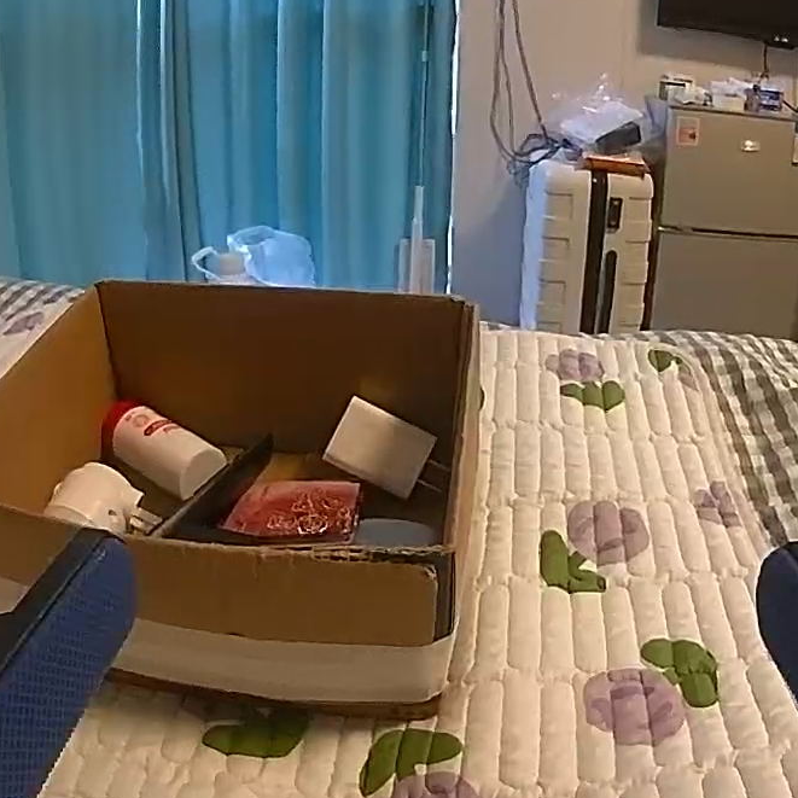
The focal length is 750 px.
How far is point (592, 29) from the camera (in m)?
1.965
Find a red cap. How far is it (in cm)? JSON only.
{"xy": [115, 418], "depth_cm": 40.7}
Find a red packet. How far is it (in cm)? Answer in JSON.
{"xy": [292, 508], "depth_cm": 36.6}
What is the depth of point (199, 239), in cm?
228.2
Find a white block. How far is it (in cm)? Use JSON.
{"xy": [380, 444], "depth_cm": 40.1}
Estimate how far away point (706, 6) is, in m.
1.851
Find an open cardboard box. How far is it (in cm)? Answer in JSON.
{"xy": [284, 587], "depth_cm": 24.0}
